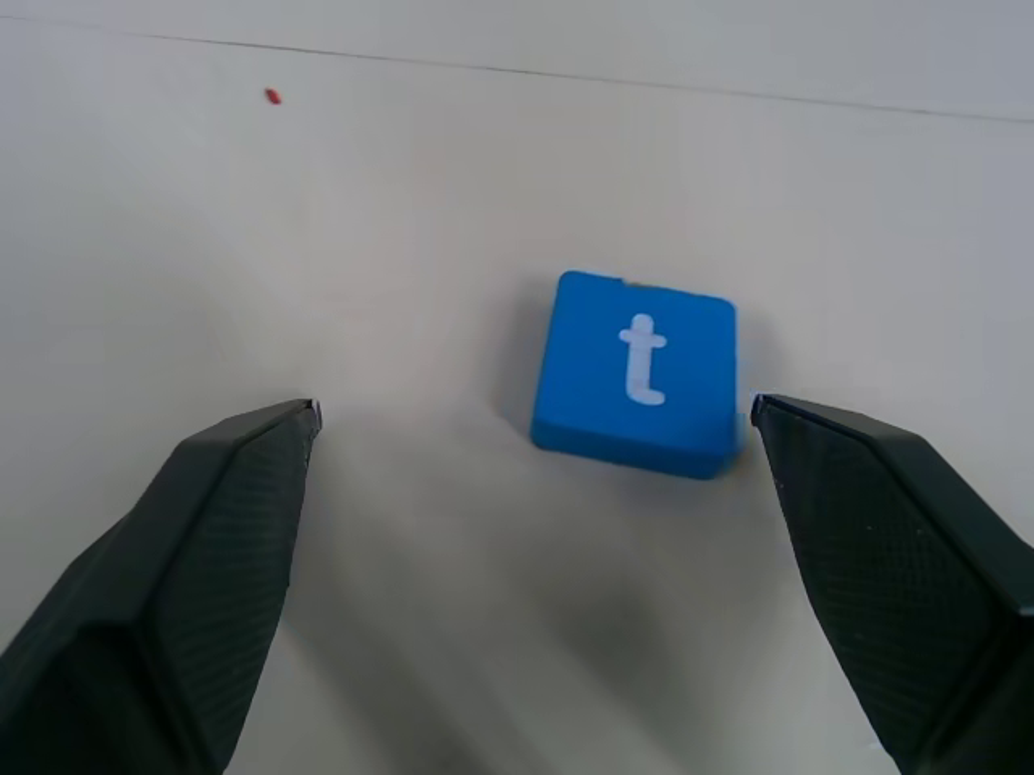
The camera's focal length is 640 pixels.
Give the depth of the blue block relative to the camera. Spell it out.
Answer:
one hundred one millimetres
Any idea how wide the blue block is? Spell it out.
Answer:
thirty-one millimetres
